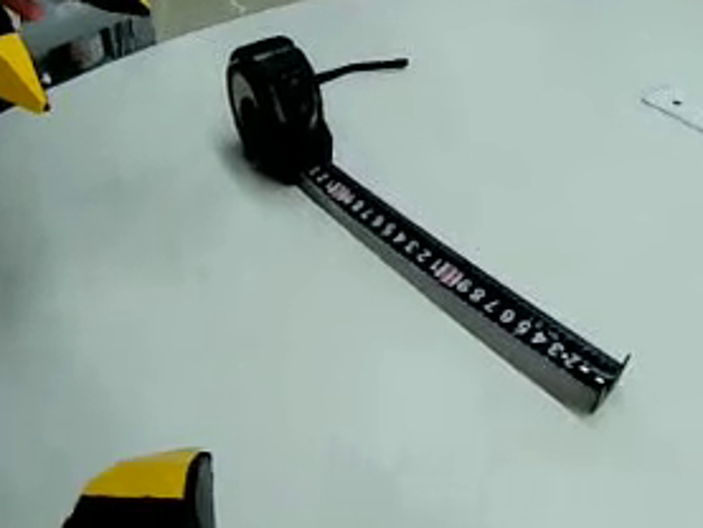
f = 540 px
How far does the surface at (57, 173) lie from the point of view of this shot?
40.2 cm
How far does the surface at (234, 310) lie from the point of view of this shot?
28.4 cm
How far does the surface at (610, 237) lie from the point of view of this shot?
29.7 cm
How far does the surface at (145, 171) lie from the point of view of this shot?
38.8 cm
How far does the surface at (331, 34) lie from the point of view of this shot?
55.5 cm
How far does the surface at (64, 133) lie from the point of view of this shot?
45.1 cm
